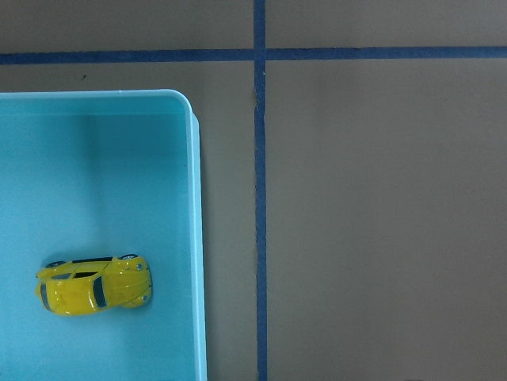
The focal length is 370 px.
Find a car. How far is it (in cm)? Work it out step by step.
Pixel: (93, 285)
Edge pixels: (35, 291), (150, 280)
Span in the image = sqrt((150 - 35)**2 + (291 - 280)**2) = 116 px
Actual span ~ 10.2 cm
Depth = focal length * actual span / span in the image = 370 * 10.2 / 116 = 32.5 cm
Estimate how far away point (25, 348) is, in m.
0.371
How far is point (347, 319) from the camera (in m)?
0.373
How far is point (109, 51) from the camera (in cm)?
33.1
